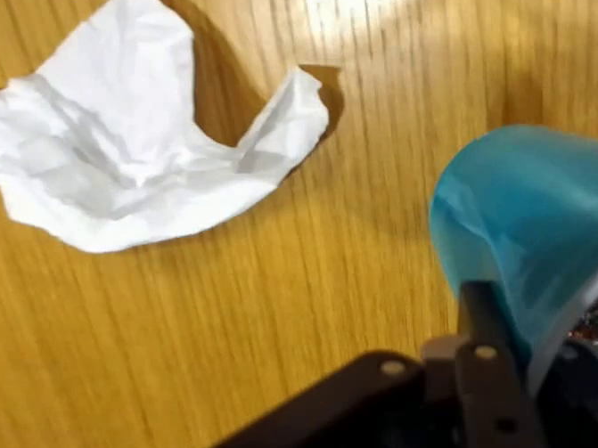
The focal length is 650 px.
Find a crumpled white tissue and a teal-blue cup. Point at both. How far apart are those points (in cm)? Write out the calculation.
Crumpled white tissue: at (131, 145), depth ~ 33.9 cm
Teal-blue cup: at (558, 199), depth ~ 14.8 cm
Difference across the image ~ 17.1 cm
Depth difference = 33.9 - 14.8 = 19.1 cm
Distance = sqrt(difference across the image**2 + depth difference**2) = sqrt(17.1**2 + 19.1**2) = 25.6 cm
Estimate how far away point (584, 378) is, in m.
0.12
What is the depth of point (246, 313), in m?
0.41
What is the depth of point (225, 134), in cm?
35.2
